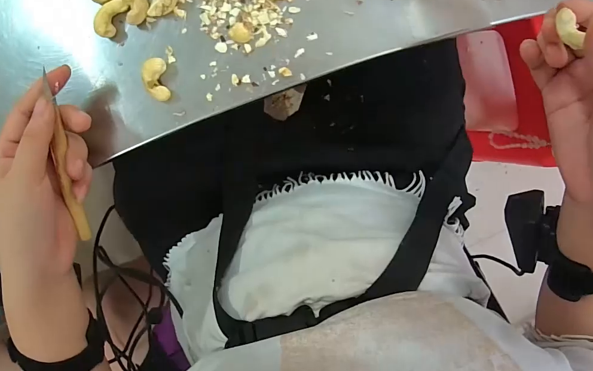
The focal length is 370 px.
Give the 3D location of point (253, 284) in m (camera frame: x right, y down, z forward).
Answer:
(-0.032, 0.074, 0.268)

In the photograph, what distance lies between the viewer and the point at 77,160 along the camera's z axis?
0.197 m

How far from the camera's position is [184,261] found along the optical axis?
339mm

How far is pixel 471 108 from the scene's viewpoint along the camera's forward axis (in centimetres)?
84.0

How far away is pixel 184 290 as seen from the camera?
33.6 cm

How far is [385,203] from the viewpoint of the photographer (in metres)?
0.311

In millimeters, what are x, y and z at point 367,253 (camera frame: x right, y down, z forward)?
(52, 50, 262)

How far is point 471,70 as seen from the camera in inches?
31.32

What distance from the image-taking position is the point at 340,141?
0.370 m

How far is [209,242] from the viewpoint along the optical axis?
0.335 metres

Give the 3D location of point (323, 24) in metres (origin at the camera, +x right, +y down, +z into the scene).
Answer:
(0.017, -0.100, 0.214)

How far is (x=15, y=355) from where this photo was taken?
183 mm
